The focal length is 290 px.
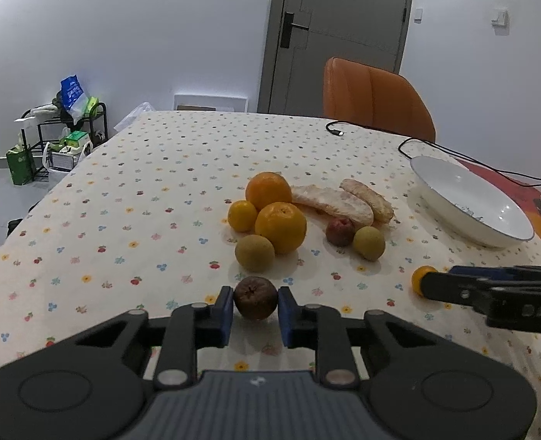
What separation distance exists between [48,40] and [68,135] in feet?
2.48

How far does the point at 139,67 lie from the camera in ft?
4.86

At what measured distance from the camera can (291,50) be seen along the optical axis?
5.040ft

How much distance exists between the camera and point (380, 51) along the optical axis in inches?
61.24

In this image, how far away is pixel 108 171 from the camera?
0.30 m

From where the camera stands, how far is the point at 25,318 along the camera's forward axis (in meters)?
0.13

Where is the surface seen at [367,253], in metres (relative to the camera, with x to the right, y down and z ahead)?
(0.080, 0.027, 0.227)

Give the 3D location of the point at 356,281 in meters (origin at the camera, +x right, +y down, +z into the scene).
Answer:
(0.066, 0.047, 0.211)

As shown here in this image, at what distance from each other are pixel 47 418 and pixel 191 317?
6.2 centimetres

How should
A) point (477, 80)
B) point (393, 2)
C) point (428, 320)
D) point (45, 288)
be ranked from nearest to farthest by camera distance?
point (45, 288), point (428, 320), point (477, 80), point (393, 2)

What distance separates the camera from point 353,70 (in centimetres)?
71.4

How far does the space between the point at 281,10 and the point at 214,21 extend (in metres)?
0.40

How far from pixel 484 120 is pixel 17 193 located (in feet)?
9.14

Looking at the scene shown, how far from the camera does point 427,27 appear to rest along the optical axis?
1.24 metres

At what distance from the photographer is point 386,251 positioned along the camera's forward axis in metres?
0.25

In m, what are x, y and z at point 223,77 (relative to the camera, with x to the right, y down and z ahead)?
(-0.284, -0.877, 1.602)

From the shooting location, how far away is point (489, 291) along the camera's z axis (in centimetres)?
11.3

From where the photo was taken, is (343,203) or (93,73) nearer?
(343,203)

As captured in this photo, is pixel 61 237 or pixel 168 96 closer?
pixel 61 237

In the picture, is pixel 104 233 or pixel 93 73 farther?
pixel 93 73

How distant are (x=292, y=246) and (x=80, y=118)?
1.80m

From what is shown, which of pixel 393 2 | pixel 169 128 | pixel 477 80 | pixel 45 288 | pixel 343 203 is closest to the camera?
pixel 45 288

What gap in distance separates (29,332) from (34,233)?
10.9cm
